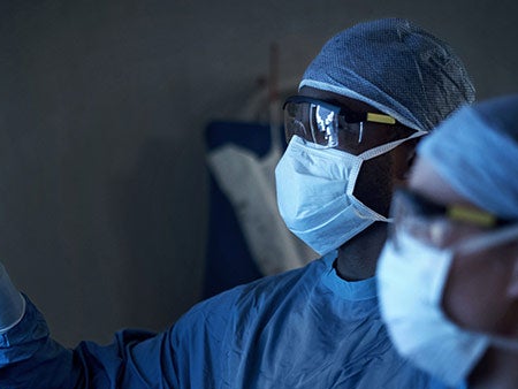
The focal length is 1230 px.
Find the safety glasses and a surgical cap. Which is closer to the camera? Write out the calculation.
Safety glasses: at (436, 219), depth ≈ 103.4 cm
Surgical cap: at (394, 71), depth ≈ 142.4 cm
Depths: 103.4 < 142.4
Answer: safety glasses
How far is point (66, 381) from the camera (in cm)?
144.8
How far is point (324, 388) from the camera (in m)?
1.356
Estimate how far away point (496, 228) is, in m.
1.018
